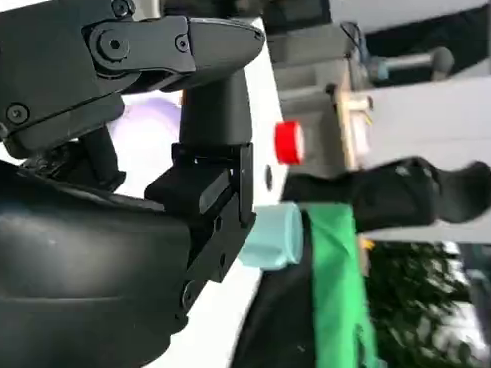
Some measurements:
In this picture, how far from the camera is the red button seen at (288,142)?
0.801 m
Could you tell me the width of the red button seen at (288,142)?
0.060 m
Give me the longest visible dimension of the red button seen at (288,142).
0.093 m
